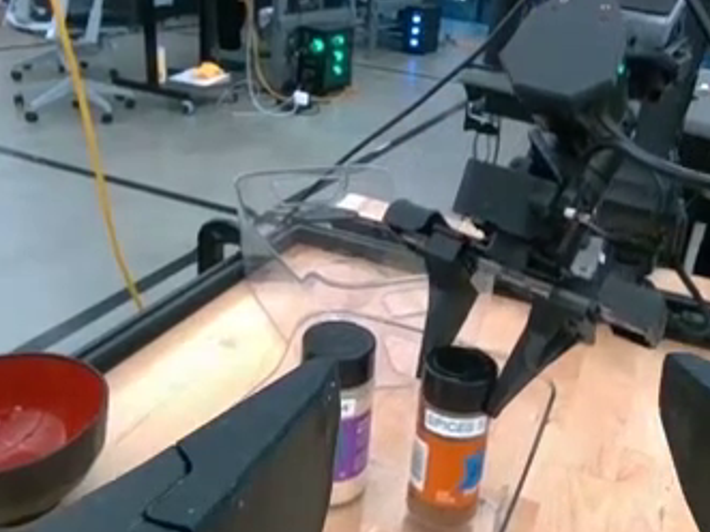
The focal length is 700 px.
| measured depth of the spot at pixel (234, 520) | 6.8 centimeters |
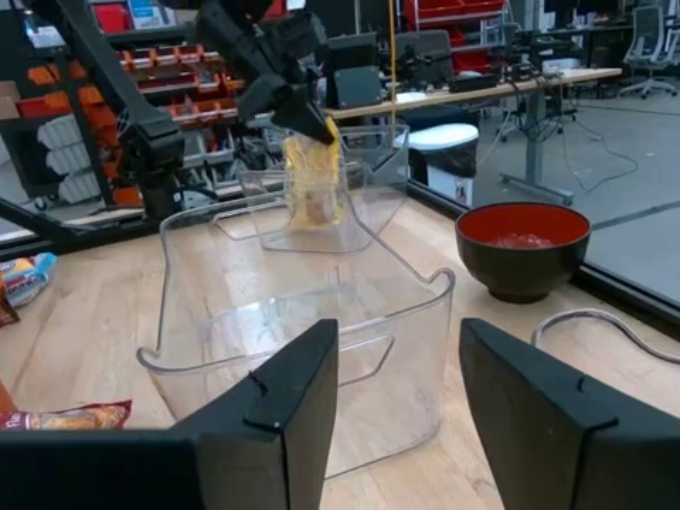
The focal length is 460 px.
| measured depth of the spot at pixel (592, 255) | 211.3 centimeters |
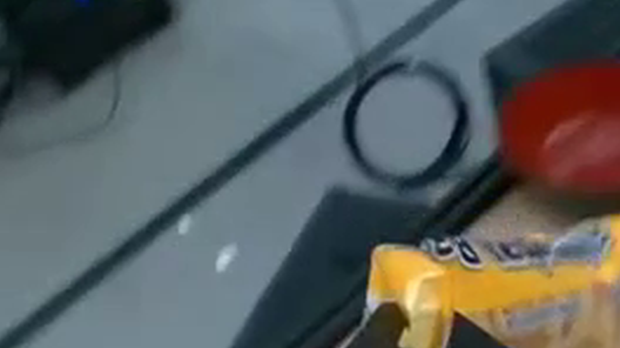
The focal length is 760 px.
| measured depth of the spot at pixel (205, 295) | 165.1 centimeters |
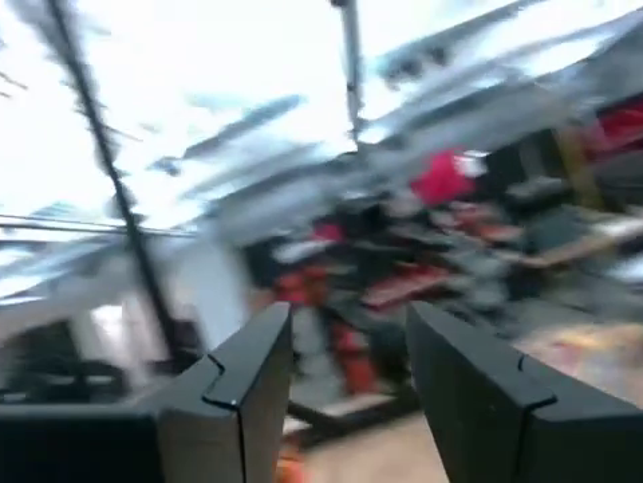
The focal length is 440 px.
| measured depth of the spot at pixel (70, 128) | 294.9 centimeters |
